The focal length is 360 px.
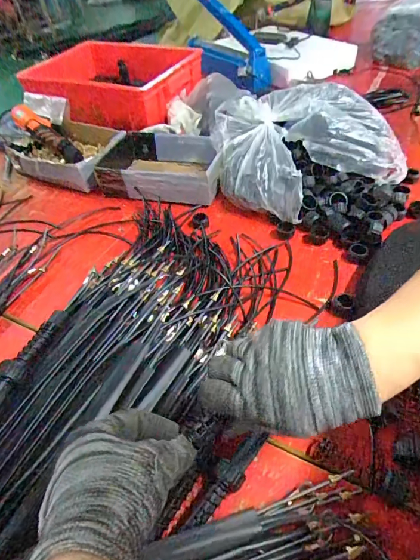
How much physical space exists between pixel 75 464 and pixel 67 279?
1.542 feet

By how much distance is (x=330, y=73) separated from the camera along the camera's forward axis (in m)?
1.091

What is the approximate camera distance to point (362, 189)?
0.645m

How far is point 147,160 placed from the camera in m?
0.838

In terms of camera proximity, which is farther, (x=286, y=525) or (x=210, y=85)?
(x=210, y=85)

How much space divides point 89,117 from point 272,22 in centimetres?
85.6

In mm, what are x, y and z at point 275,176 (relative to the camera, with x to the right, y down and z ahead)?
(112, -178, 620)

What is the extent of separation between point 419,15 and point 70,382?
1374 mm

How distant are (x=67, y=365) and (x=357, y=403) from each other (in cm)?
31.9

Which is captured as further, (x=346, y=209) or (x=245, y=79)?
(x=245, y=79)

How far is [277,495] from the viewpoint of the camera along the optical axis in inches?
14.28

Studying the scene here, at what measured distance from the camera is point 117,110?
0.868 meters

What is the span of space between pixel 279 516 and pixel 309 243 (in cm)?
41.0

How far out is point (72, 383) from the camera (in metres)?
0.406

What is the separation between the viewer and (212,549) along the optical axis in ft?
0.945

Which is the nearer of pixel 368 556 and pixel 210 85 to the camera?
pixel 368 556

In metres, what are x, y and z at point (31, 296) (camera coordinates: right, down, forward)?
(-0.290, 0.027, 0.585)

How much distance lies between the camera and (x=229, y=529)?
0.969ft

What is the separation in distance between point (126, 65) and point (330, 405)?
112.2cm

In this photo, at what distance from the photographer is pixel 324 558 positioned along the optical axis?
307 mm

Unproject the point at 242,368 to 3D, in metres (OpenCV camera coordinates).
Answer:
(0.023, 0.063, 0.255)

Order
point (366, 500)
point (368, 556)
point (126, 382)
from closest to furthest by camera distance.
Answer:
1. point (368, 556)
2. point (366, 500)
3. point (126, 382)

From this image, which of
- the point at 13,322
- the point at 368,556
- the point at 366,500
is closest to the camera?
the point at 368,556
